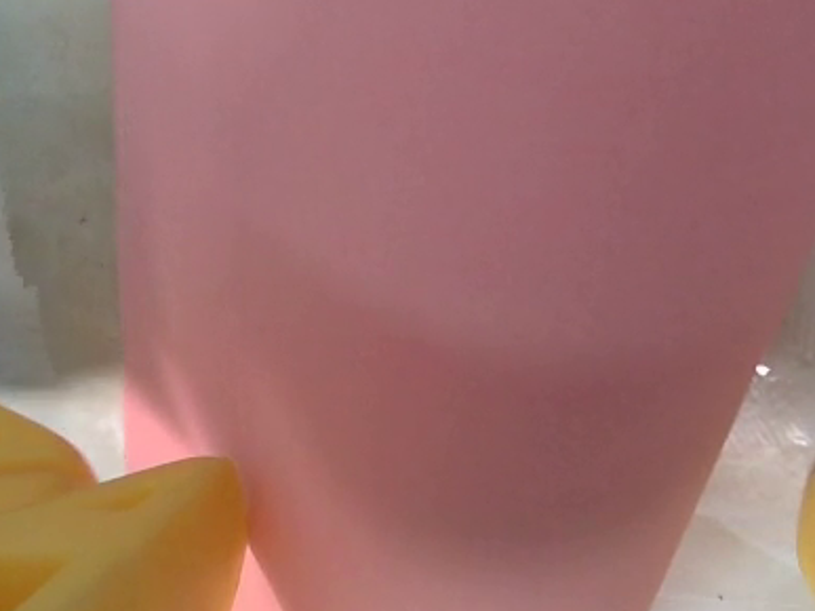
Lining the jaws up with the bowed sheet at (529, 91) requires a translation of 0.0 inches to the left and 1.8 inches up.
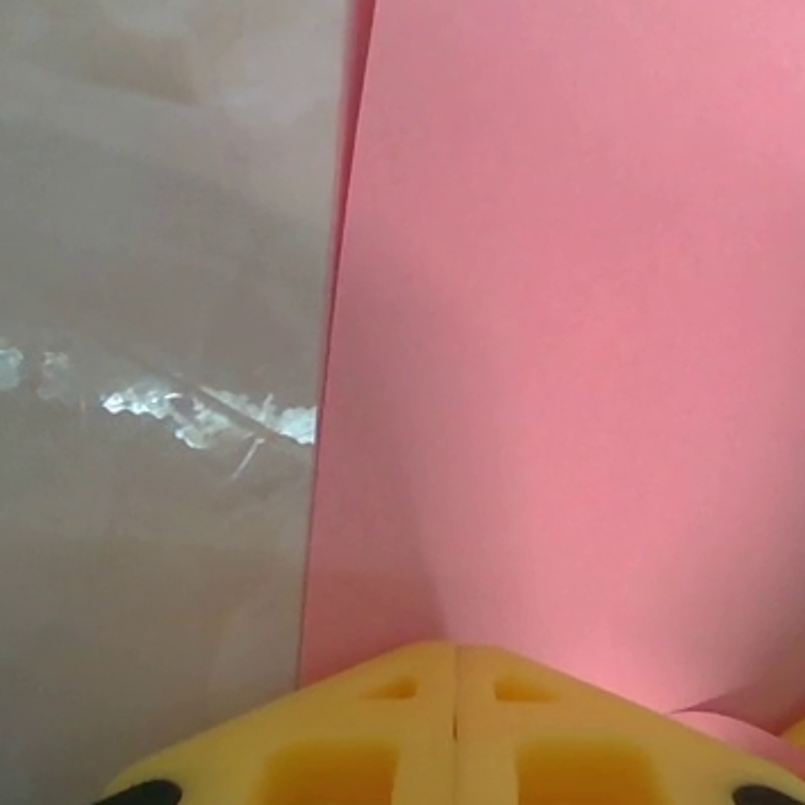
Lining the jaws up with the sheet at (626, 310) requires a translation of 0.8 inches to the right and 1.2 inches up.
